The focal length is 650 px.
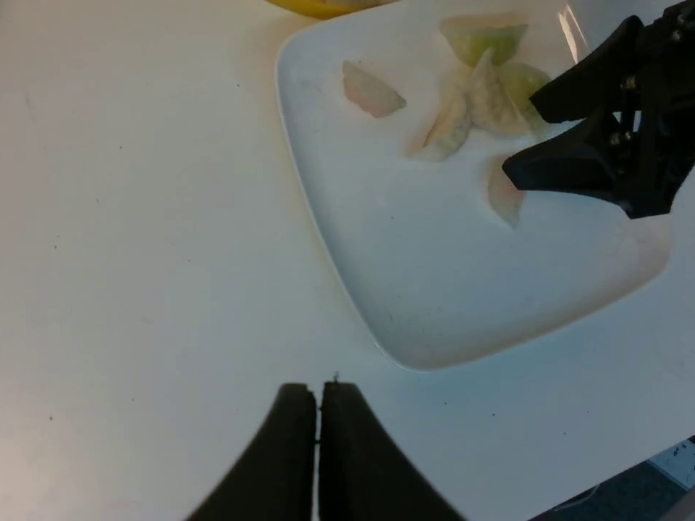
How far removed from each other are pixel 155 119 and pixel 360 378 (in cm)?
20.0

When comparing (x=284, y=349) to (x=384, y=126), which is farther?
(x=384, y=126)

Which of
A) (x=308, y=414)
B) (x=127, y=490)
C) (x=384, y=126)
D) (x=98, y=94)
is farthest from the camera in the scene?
(x=384, y=126)

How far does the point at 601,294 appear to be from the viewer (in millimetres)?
456

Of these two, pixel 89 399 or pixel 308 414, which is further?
pixel 89 399

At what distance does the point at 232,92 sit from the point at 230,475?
1.167ft

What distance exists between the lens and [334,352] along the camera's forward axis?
15.57 inches

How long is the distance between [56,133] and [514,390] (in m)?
0.323

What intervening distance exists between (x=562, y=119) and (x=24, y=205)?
12.51 inches

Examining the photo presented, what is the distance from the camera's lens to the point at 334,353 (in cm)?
39.5

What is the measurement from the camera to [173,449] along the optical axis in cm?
35.8

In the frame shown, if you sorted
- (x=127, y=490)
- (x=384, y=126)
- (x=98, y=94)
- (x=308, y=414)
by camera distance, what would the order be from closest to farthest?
(x=308, y=414), (x=127, y=490), (x=98, y=94), (x=384, y=126)

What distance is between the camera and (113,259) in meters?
0.367

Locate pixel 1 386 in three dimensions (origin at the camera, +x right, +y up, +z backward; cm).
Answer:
(-18.4, -6.7, -33.8)

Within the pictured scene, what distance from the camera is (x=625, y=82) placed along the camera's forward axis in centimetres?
35.3

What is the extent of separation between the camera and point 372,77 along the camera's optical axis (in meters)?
0.431

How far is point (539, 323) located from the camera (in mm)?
439

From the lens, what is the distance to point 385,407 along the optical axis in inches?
15.71

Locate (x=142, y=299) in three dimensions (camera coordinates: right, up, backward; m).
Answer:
(-0.117, -0.022, -0.368)

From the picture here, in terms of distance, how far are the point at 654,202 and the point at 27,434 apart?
333mm

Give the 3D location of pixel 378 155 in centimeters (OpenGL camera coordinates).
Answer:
(2.0, 6.8, -42.6)

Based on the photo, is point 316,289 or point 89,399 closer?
point 89,399

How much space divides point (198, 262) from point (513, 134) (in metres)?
0.224
